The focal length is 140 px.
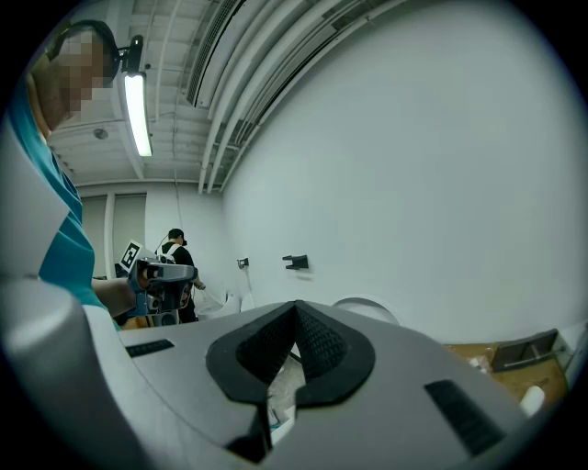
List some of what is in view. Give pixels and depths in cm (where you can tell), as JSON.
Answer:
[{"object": "person", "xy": [186, 253]}, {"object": "lid", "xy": [367, 307], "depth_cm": 41.7}]

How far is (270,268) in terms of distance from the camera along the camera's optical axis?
132.2cm

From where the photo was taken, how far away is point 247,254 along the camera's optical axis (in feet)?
5.736

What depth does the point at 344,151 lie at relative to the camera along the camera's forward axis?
669mm

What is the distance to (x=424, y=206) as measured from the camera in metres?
0.429

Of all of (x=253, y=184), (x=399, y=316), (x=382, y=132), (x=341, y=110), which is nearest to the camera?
(x=399, y=316)

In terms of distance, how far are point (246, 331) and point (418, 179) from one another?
69.1 cm

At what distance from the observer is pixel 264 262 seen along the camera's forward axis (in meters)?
1.422

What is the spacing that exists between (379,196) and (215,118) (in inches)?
63.13

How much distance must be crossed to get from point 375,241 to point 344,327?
2.059 ft

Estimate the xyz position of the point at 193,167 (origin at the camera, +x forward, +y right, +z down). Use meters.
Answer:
(2.079, -1.880, -1.200)

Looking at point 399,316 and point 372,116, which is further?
point 372,116

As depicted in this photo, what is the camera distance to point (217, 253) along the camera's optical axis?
7.831 feet

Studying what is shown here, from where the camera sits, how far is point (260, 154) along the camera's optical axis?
136.1 cm

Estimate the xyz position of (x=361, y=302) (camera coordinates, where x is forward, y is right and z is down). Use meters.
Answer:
(0.435, 0.231, 0.246)

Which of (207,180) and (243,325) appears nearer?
(243,325)

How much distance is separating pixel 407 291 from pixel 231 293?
2.118 meters

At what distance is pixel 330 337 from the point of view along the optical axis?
6.6 cm
